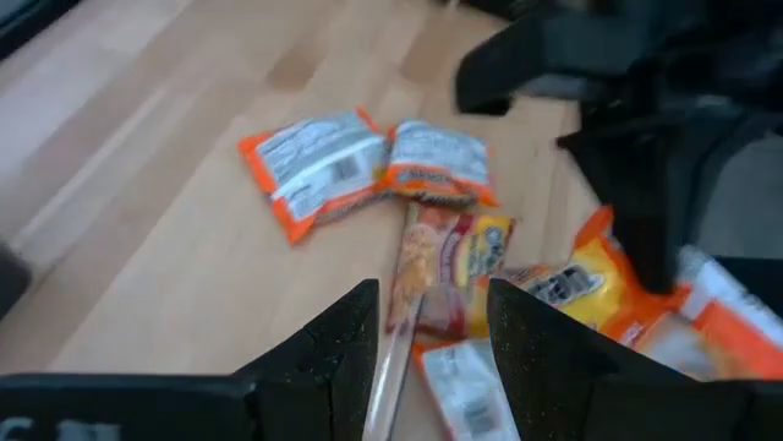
measured fingertip distance to the packet at (316, 161)	12.6in
